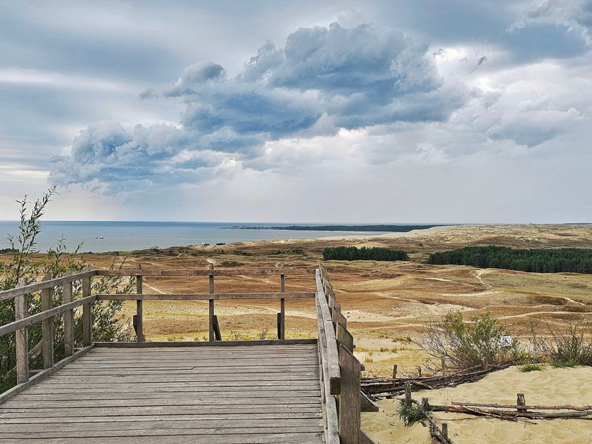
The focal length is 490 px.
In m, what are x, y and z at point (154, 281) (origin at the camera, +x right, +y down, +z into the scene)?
(-10.52, 4.50, 37.71)

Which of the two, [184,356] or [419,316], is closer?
[184,356]

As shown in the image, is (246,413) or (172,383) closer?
(246,413)

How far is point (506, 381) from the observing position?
10083 millimetres

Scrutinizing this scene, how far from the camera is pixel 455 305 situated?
28.0 m

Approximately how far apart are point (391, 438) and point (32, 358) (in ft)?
17.2

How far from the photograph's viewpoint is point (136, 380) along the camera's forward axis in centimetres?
654

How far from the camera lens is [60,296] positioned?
10075mm

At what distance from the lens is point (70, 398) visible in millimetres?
5805

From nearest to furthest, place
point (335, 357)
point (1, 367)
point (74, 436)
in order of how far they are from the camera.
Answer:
point (335, 357)
point (74, 436)
point (1, 367)

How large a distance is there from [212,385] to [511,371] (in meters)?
7.54

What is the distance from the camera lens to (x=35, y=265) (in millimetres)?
9084

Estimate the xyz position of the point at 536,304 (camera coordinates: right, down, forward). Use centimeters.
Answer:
(1441, 495, 2832)

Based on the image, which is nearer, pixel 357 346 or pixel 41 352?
pixel 41 352

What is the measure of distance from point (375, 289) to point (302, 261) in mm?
15427

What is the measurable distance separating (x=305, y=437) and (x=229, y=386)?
5.99 feet

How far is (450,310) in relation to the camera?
86.7 ft

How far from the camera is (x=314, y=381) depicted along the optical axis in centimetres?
626

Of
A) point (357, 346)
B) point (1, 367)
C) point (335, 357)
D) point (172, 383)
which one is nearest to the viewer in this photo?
point (335, 357)

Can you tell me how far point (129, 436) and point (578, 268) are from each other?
163ft

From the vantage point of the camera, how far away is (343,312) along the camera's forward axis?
81.9 ft

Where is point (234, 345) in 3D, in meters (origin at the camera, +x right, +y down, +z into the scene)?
(-1.03, 2.13, 8.44)

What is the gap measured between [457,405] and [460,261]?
47270 millimetres
